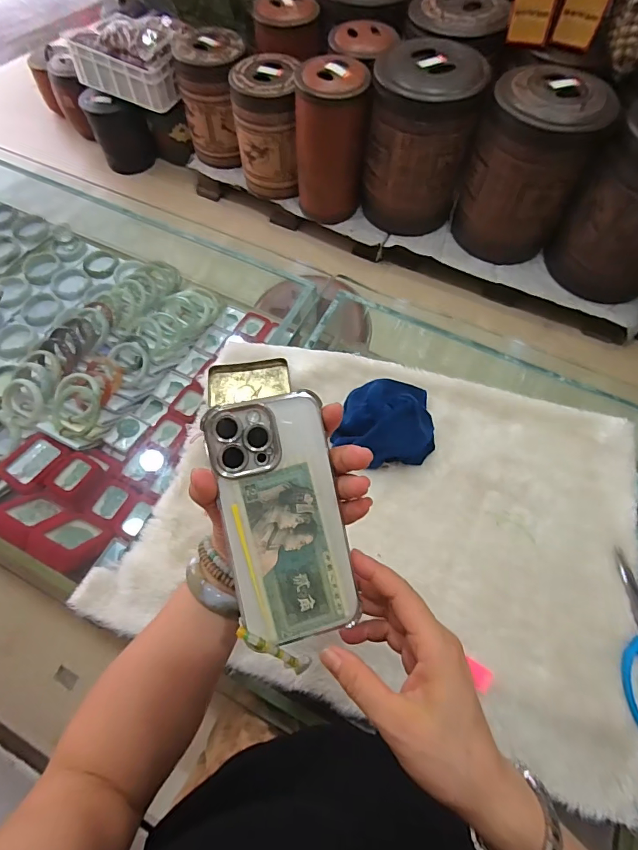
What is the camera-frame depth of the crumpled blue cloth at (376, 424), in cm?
56.2
